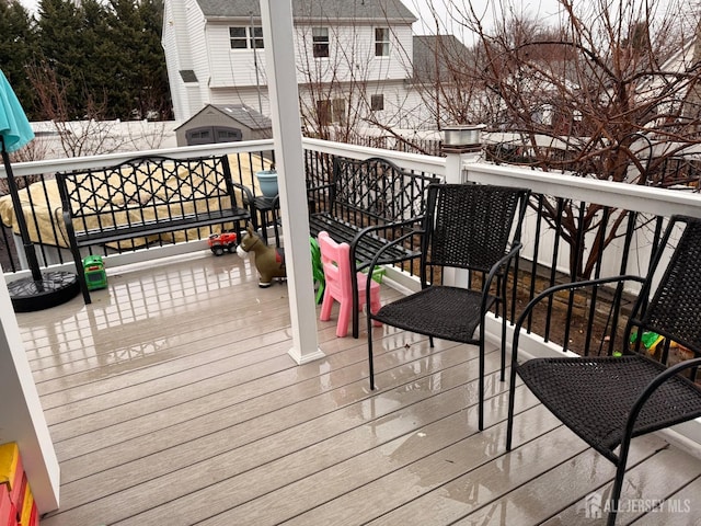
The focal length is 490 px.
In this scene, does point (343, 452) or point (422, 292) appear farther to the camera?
point (422, 292)

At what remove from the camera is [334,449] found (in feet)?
6.45

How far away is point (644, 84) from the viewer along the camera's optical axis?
13.3 ft

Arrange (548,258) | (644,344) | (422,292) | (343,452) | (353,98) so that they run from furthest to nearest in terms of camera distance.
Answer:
1. (353,98)
2. (548,258)
3. (644,344)
4. (422,292)
5. (343,452)

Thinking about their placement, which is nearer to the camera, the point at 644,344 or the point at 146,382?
the point at 146,382

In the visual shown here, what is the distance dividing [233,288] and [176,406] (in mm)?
1430

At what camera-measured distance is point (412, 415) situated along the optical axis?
2150mm

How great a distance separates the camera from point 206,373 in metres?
2.56

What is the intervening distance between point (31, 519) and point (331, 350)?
1499 mm

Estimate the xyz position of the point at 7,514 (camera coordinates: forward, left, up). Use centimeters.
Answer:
(135, 94, -69)

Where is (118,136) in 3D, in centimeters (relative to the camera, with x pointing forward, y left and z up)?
(1293, 605, 330)

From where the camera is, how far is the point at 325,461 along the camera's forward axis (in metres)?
1.90

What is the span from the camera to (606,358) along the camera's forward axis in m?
1.71

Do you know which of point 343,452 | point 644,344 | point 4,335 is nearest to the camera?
point 4,335

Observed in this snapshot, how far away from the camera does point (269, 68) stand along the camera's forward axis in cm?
212

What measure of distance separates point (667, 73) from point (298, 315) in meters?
2.81

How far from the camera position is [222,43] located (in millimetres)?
14383

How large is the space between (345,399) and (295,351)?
49cm

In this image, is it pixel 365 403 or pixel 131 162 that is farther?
pixel 131 162

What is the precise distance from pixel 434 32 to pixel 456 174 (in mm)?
2702

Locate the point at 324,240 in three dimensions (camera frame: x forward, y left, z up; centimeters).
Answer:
(300, 16, 14)

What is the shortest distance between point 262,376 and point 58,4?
21.1 metres

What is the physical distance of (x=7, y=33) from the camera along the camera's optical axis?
16.5 meters
